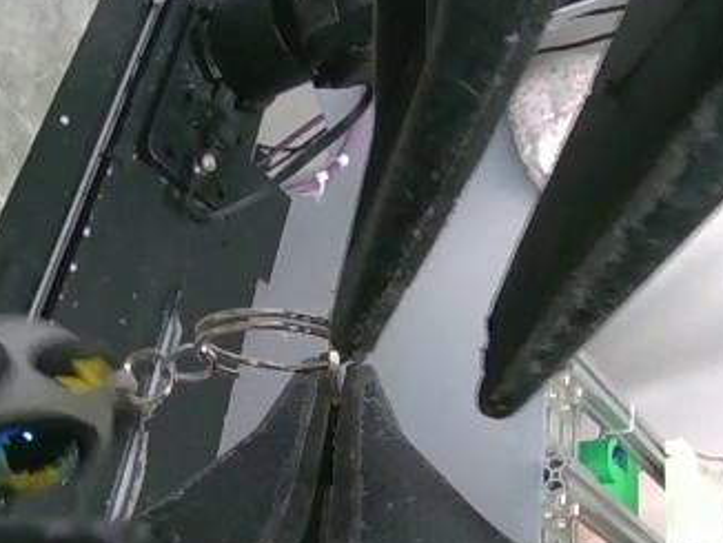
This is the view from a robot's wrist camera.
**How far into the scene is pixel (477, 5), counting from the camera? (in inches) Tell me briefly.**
That's 3.2 inches.

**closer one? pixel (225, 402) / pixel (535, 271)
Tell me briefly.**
Pretty sure it's pixel (535, 271).

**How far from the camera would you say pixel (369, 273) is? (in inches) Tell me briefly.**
Its depth is about 4.0 inches.

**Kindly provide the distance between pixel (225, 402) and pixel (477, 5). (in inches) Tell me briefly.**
My estimate is 16.4 inches.

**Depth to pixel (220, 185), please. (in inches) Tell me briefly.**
Close to 19.7 inches.

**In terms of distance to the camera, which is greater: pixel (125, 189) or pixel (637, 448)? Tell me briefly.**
Pixel (637, 448) is farther.

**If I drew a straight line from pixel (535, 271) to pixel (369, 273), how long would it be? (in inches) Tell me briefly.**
Roughly 1.0 inches.

